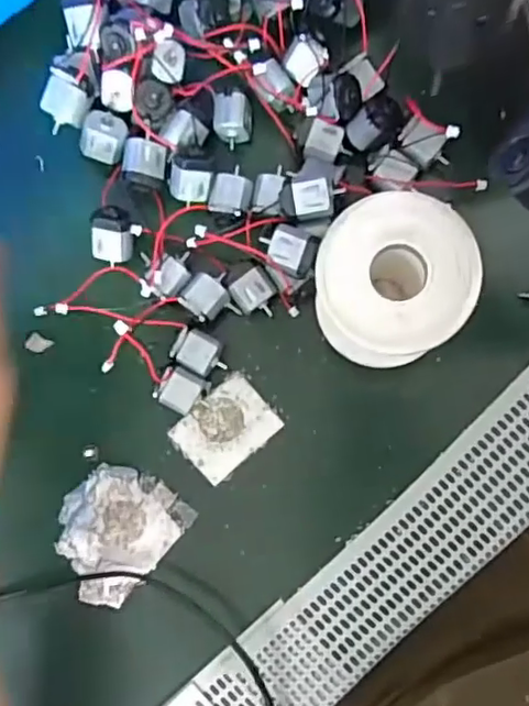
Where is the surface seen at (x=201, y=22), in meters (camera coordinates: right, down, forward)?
(-0.028, -0.150, 0.310)

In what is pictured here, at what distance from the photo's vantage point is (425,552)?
0.303 metres

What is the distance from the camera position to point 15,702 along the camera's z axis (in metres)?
0.341

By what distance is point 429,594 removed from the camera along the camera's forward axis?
0.300 meters

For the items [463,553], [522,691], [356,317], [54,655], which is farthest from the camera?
[54,655]

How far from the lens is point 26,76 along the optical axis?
342 mm

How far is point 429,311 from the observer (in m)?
0.253

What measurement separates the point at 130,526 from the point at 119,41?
0.731ft

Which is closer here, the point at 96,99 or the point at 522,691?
the point at 522,691

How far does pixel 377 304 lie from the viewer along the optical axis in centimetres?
25.6

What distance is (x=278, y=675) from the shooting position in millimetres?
303

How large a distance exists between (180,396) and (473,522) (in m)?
0.152

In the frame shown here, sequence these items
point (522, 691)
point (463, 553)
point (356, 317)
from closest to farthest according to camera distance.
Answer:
point (522, 691) < point (356, 317) < point (463, 553)

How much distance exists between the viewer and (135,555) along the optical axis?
1.026ft

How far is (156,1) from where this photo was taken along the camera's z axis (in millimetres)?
326

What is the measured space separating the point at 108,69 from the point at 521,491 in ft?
0.898

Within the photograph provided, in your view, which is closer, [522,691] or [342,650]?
[522,691]

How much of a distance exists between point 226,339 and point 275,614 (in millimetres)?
136

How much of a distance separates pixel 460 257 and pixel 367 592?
0.533 ft

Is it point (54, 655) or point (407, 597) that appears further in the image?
point (54, 655)

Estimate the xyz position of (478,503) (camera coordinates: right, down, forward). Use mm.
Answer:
(103, 72, 304)

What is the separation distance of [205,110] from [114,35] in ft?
0.160

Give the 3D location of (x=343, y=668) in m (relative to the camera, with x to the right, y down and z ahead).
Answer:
(0.038, 0.150, 0.299)
